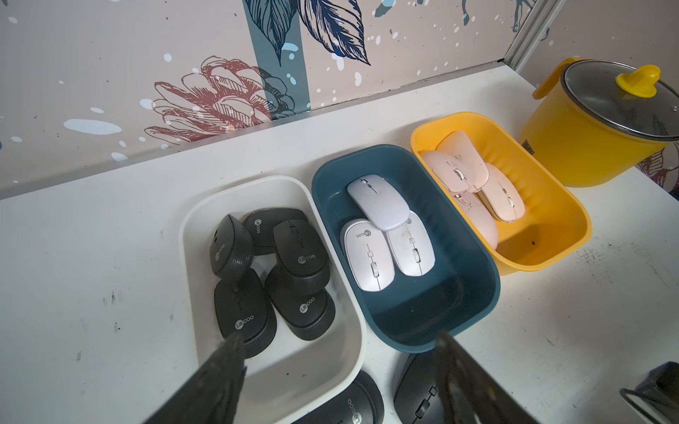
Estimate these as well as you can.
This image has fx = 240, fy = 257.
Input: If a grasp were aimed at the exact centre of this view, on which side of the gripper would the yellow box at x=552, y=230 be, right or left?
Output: Right.
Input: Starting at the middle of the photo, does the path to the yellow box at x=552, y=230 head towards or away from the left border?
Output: Away from.
